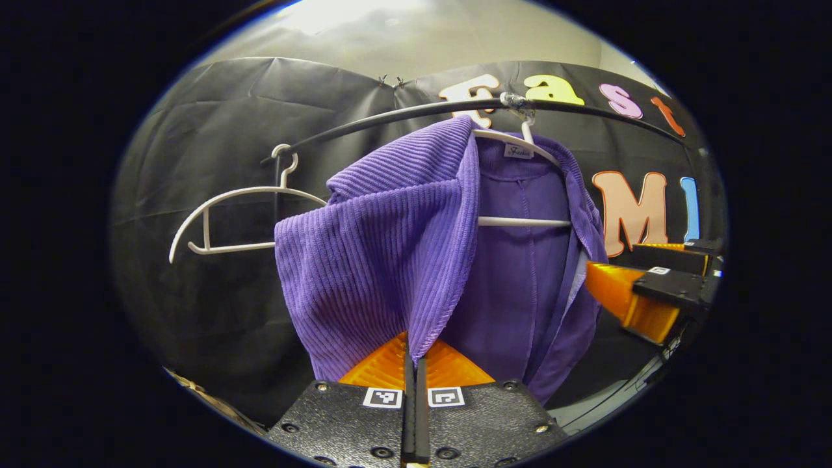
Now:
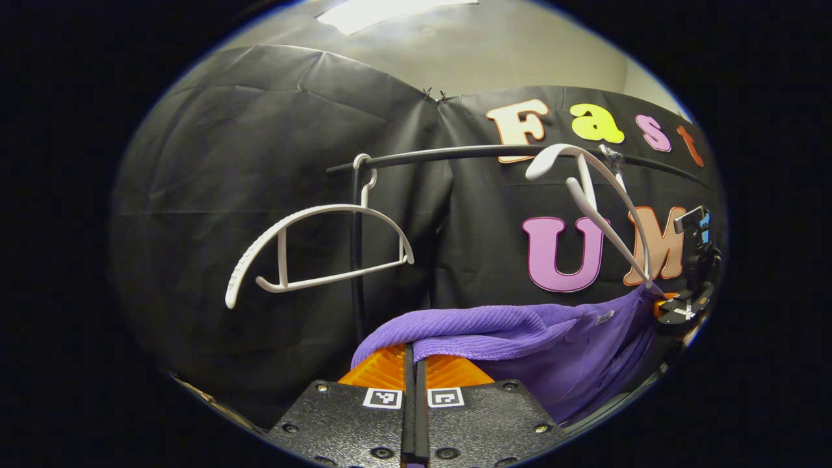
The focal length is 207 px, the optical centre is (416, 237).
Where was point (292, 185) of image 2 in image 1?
[245, 180]
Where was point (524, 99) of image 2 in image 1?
[475, 76]
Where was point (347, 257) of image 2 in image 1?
hidden
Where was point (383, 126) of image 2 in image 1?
[332, 116]
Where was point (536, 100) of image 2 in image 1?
[487, 75]
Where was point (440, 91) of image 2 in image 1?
[397, 77]
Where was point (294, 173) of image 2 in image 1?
[246, 169]
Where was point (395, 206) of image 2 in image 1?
hidden
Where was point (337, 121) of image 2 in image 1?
[285, 118]
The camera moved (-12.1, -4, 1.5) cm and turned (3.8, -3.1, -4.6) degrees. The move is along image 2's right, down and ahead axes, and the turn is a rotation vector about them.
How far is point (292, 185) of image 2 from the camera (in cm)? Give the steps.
In image 1: (245, 180)
Lens distortion: too large to triangulate
Depth: about 39.0 cm
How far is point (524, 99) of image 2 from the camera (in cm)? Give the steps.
In image 1: (475, 76)
Lens distortion: too large to triangulate
Depth: about 64.4 cm
